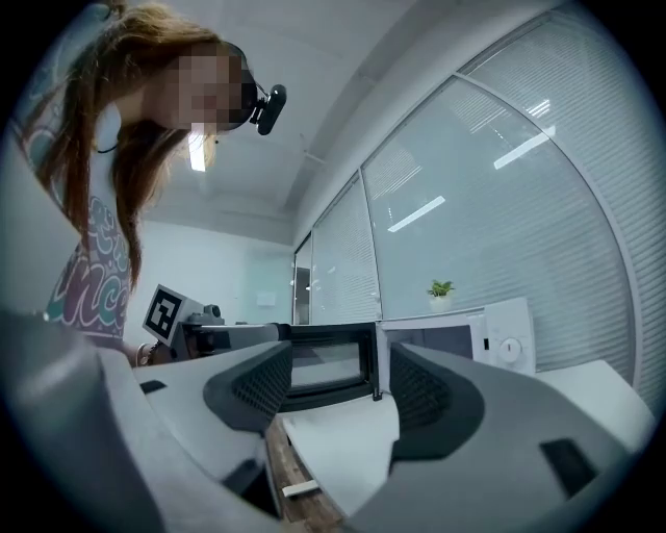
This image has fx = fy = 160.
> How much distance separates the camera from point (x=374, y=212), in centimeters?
106.6 cm.
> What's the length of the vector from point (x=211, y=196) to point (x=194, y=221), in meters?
0.624 m.
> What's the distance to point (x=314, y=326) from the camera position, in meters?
0.414 m.
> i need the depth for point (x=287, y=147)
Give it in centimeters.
186.3 cm.
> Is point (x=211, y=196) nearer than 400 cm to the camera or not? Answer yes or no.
Yes.
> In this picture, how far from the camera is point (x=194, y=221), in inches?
86.2 in.
